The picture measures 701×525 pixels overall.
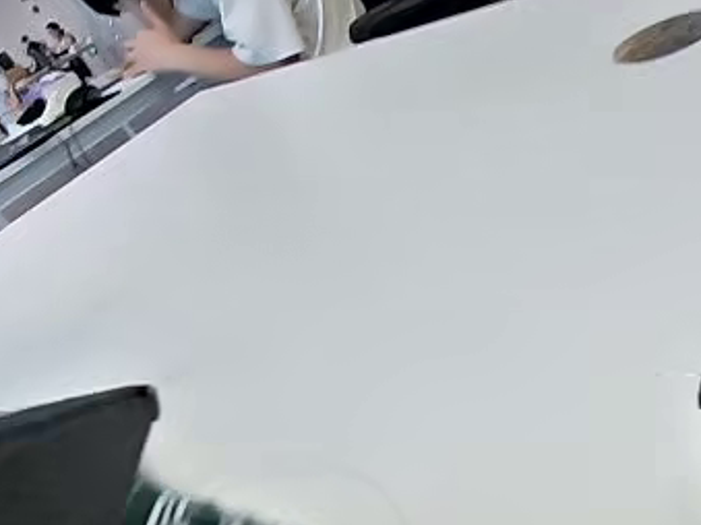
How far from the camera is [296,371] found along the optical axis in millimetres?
270

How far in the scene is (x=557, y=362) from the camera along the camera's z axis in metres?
0.193

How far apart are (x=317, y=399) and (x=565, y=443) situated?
10.8cm

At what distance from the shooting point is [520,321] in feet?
0.719

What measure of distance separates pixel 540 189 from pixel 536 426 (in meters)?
0.146

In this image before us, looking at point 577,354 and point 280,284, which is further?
point 280,284

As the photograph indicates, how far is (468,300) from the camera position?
0.810 ft

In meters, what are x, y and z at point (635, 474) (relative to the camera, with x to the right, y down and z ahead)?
(0.072, 0.054, 0.147)

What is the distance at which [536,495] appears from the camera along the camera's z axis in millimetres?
157

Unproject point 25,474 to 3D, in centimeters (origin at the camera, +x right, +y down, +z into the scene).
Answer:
(-3.5, 2.4, 7.4)

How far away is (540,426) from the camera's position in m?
0.175

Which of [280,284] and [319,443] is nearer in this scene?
[319,443]

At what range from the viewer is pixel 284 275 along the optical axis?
350 mm

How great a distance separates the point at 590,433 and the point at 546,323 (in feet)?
0.177

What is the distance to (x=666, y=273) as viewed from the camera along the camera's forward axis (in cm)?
20.1

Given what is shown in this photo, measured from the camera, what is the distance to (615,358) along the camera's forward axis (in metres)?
0.182

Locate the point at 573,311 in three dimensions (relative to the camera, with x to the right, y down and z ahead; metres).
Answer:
(0.078, 0.017, 0.209)

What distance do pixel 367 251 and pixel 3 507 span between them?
26.3 centimetres

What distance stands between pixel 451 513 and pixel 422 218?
7.29 inches

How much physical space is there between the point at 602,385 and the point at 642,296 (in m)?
0.041
